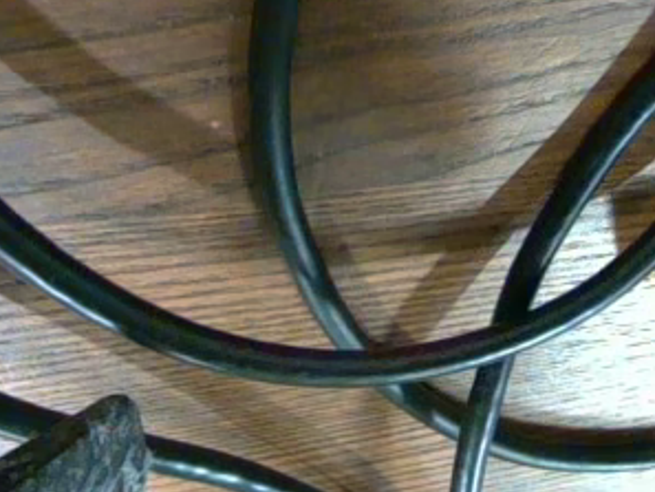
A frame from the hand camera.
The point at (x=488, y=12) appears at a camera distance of 10 cm.
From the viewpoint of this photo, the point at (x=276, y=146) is 10 cm away.
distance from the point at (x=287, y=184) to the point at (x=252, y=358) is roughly 3 cm
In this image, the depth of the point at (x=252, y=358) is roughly 11 cm.
